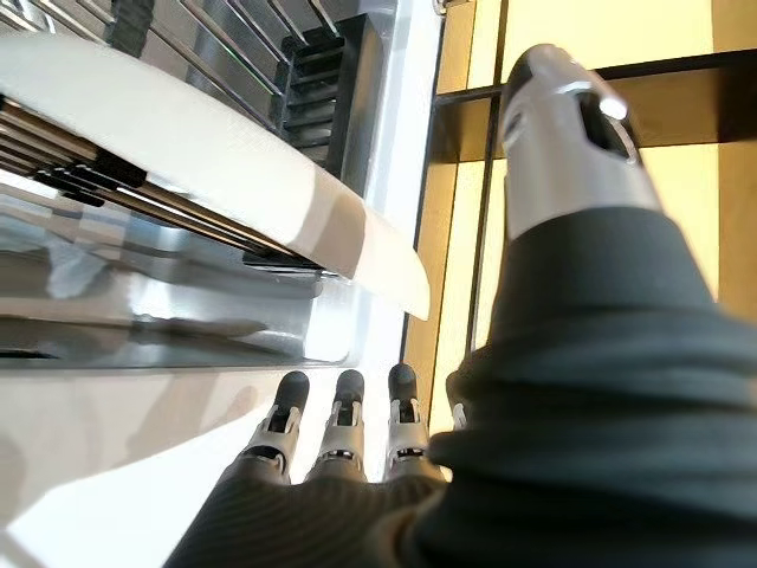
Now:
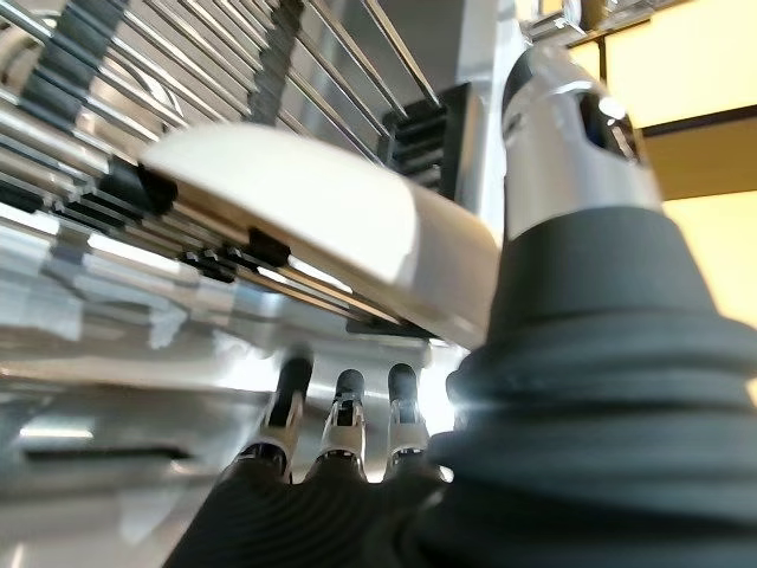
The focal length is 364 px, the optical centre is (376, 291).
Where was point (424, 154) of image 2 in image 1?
[323, 86]
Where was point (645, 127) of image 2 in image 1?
hidden
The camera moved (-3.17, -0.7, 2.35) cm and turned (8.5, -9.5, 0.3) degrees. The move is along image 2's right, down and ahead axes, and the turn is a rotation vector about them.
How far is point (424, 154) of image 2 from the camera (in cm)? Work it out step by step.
Same point in image 1: (323, 86)
Lens distortion: small
Corrected for the turn = (323, 86) rotated by (-8.5, 9.5, -0.3) degrees = (384, 154)
Disparity in x = 384 - 424 = -40 px
Pixels from centre = 384 - 376 = 8 px
Depth = (focal length × move right - pixels from centre × move ahead) / disparity = (364 × (-3.17) - 8 × 2.35) / (-40) = (-1153.88 - 18.8) / (-40) = -1172.68 / (-40) = 29.3 cm
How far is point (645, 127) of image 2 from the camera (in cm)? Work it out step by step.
Same point in image 1: hidden, so can't triangulate
Depth by eye ≈ 33.3 cm
